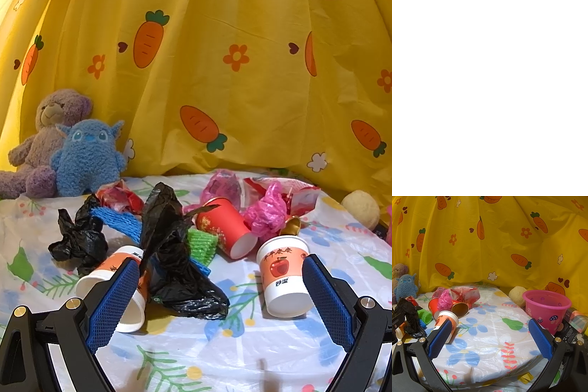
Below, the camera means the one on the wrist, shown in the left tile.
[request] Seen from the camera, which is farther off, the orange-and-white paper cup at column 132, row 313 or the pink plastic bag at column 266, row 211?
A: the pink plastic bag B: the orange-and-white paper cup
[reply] A
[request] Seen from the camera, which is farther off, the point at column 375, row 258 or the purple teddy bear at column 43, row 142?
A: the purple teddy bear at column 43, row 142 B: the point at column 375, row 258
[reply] A
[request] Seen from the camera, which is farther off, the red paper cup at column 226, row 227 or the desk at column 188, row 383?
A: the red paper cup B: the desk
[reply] A
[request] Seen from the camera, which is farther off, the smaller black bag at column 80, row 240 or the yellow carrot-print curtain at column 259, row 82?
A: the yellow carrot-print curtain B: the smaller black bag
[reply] A
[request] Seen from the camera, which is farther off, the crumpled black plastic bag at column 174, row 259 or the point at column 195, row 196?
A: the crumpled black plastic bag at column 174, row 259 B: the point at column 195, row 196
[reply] B
